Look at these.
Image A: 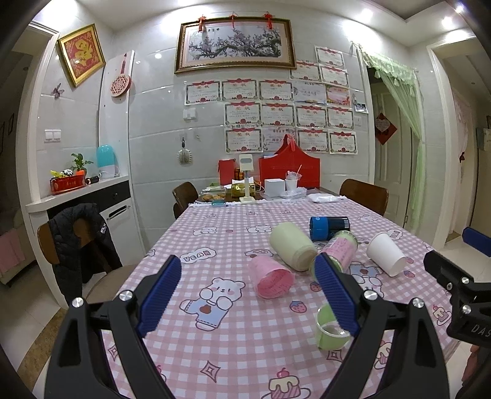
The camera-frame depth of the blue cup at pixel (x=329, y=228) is 47 centimeters.
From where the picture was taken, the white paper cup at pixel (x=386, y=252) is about 31 centimeters away.
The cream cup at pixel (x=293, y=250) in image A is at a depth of 36 centimeters.
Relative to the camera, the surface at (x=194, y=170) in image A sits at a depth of 139 centimeters.
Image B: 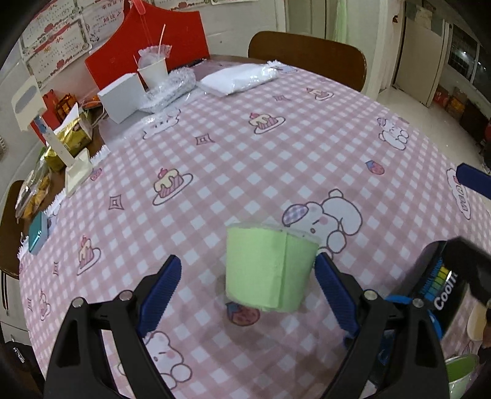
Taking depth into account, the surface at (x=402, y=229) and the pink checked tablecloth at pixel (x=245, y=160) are 19 centimeters apart.
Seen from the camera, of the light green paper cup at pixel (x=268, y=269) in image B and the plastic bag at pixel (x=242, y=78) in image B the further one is the plastic bag.
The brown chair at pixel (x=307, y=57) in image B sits 43 centimeters from the camera.
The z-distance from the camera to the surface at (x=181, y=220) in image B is 18 centimeters.
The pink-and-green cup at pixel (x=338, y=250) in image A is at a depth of 32 centimeters.
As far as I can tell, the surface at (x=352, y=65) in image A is 117 centimeters from the camera.
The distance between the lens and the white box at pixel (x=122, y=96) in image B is 29 centimeters.
